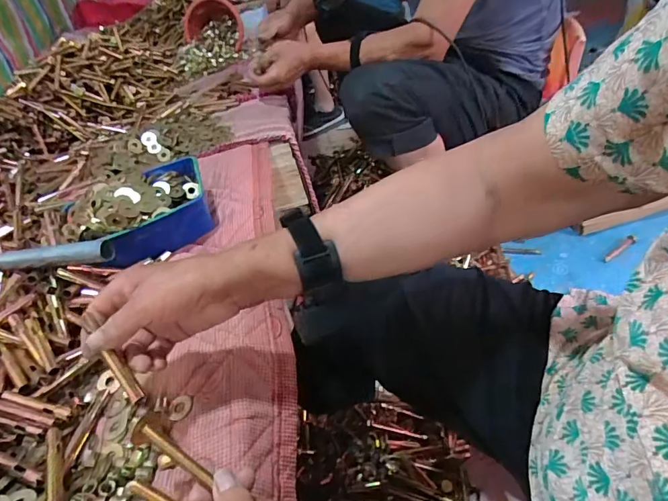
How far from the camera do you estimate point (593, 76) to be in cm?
27.2

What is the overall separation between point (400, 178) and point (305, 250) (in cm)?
10.4

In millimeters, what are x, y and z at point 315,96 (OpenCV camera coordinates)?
(-78, -655, 1843)

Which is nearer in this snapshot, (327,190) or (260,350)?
(260,350)

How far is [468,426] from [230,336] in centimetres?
28.6

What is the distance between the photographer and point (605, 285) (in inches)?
41.13

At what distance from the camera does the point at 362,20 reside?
1.137 metres

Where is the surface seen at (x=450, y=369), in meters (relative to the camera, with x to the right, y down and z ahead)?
(0.130, 0.133, 0.485)

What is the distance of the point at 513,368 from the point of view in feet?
1.488

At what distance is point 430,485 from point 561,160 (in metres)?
0.510

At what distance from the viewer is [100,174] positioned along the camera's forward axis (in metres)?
0.787

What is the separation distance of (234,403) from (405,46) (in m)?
0.701

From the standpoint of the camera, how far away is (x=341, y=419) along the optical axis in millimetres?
818

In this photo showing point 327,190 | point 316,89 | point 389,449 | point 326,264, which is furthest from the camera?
point 316,89

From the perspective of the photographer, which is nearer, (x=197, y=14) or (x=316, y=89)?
(x=197, y=14)

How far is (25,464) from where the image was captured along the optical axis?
1.232 feet

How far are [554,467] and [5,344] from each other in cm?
54.2

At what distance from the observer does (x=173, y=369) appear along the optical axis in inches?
17.43

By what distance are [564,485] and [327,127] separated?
171.8 centimetres

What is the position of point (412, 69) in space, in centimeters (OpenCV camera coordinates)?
(14.2, -32.8, 78.5)

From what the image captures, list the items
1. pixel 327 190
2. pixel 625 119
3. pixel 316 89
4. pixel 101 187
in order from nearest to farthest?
pixel 625 119 < pixel 101 187 < pixel 327 190 < pixel 316 89

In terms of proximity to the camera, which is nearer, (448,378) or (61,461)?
(61,461)

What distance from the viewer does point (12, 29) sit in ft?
5.193
